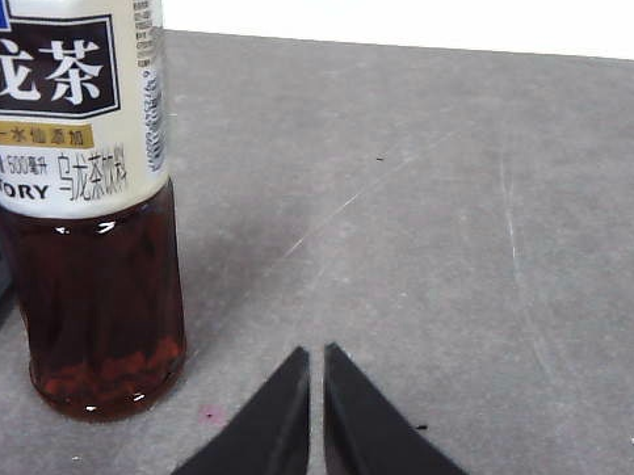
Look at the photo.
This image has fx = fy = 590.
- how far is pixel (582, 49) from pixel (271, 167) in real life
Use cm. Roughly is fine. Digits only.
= 46
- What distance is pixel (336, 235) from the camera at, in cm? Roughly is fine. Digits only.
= 37
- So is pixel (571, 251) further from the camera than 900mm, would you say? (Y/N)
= N
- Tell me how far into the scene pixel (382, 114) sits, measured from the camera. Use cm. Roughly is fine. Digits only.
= 53
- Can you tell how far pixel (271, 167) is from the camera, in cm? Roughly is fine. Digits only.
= 43
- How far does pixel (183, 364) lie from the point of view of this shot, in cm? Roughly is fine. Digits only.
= 26
